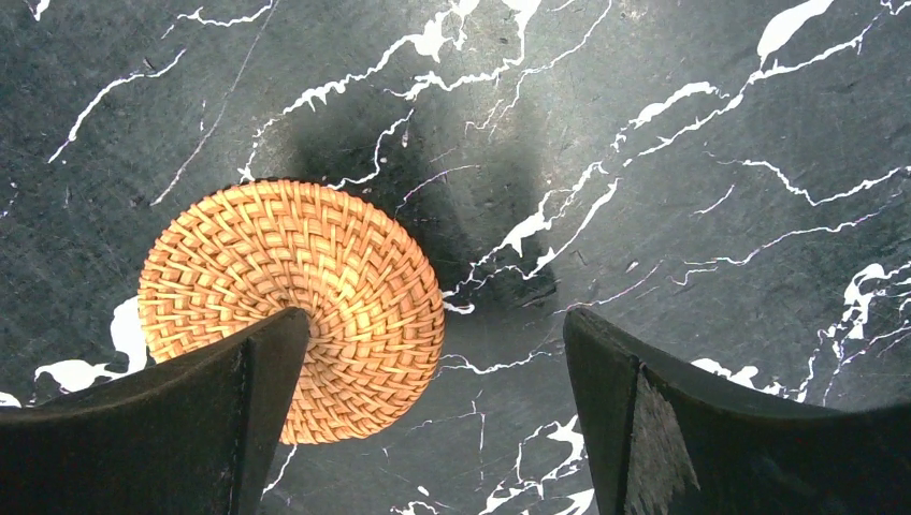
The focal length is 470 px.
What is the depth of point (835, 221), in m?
0.162
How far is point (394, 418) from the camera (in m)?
0.163
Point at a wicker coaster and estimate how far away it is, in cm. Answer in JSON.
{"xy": [279, 244], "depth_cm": 14.3}
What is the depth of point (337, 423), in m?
0.160
